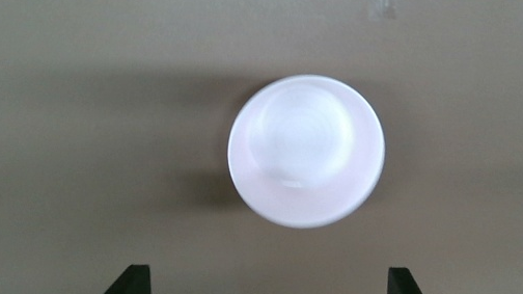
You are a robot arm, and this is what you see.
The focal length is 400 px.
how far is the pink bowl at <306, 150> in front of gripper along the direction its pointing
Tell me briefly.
Roughly 0.181 metres.
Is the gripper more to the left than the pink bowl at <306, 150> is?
Yes.
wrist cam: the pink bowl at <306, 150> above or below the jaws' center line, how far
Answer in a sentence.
Jog 0.023 metres up.
